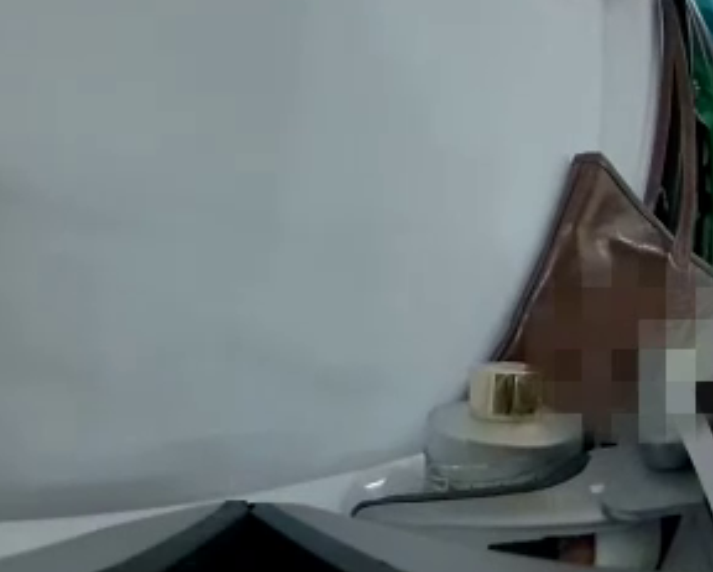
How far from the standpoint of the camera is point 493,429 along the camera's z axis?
14.8 centimetres

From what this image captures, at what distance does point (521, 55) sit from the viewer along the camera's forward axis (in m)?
0.232

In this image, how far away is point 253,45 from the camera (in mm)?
131

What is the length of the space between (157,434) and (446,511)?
122mm

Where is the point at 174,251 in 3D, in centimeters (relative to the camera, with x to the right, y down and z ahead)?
(-6.7, -1.4, 12.9)

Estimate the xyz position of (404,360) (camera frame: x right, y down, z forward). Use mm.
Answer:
(29, 44, 225)

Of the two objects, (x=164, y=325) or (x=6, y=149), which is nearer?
(x=6, y=149)

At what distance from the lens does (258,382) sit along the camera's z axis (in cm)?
16.6

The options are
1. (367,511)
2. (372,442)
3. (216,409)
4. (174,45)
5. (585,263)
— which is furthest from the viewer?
(585,263)

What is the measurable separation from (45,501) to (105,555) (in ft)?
0.353

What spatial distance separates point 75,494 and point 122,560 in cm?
10.7

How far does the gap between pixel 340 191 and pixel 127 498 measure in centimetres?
17.6

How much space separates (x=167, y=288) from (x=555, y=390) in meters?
0.256

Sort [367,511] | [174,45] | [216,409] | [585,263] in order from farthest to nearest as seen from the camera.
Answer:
[585,263] → [216,409] → [367,511] → [174,45]

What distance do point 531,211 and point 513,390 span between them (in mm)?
158

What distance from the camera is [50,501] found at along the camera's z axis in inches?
4.35

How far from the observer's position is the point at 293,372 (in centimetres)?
17.7

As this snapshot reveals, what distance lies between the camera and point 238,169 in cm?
13.9

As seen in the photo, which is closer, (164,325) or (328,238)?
(164,325)

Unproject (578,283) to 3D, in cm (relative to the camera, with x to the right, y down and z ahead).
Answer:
(16.2, -0.4, 27.3)

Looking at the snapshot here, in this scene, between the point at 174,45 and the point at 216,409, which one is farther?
the point at 216,409

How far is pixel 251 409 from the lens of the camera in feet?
0.550

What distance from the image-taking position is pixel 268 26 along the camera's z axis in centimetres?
13.3
